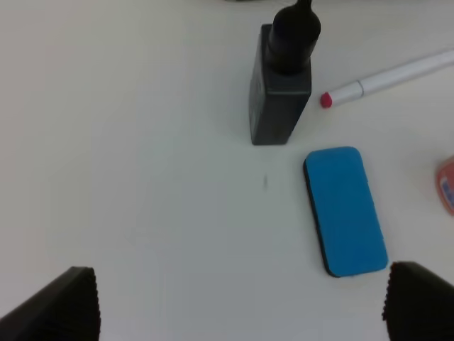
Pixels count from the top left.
measured fingertip distance to the pump bottle near column 281, row 106:
0.220 metres
the marker near column 397, row 74 sideways distance from gripper:
0.171 metres to the right
the marker near column 397, row 74 distance along gripper axis:
0.349 metres
